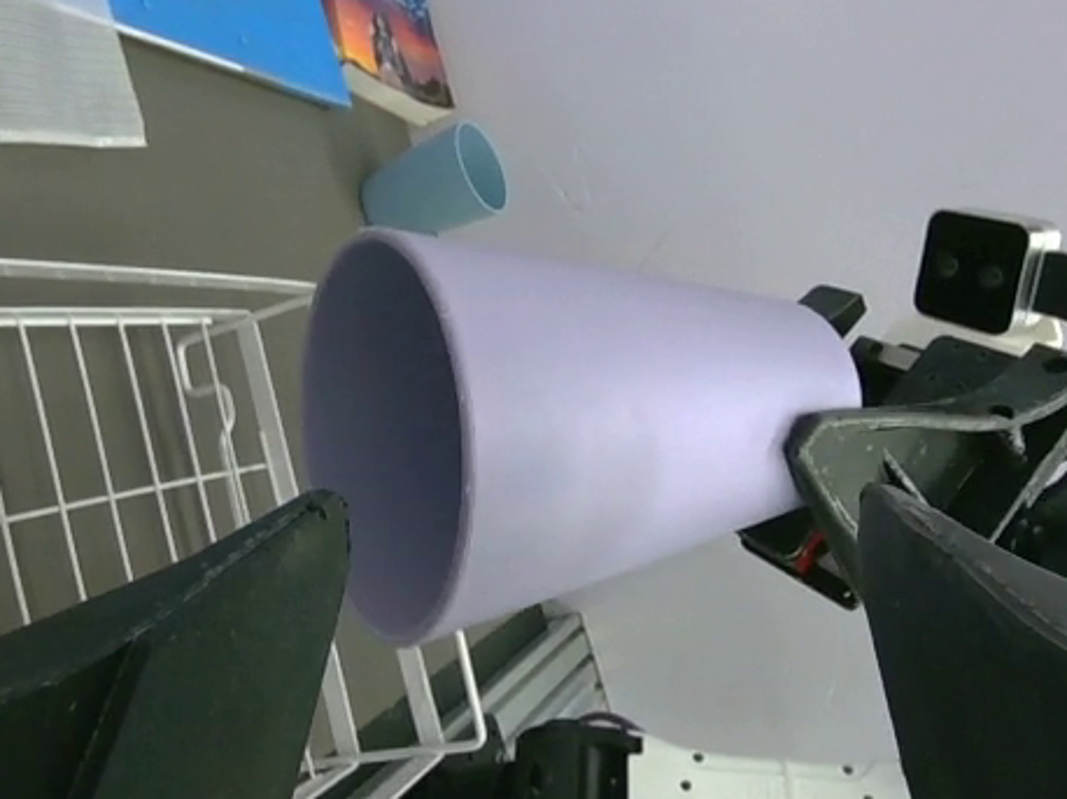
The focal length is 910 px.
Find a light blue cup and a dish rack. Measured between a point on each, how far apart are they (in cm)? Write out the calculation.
Light blue cup: pixel (443, 185), depth ≈ 71.7 cm
Dish rack: pixel (54, 448), depth ≈ 43.9 cm
Offset in the image plane ≈ 23.9 cm
Depth offset = 71.7 - 43.9 = 27.8 cm
Distance = sqrt(offset in the image plane^2 + depth offset^2) = sqrt(23.9^2 + 27.8^2) = 36.7 cm
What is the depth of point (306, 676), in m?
0.129
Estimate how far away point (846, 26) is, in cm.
77.3
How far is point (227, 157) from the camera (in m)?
0.611
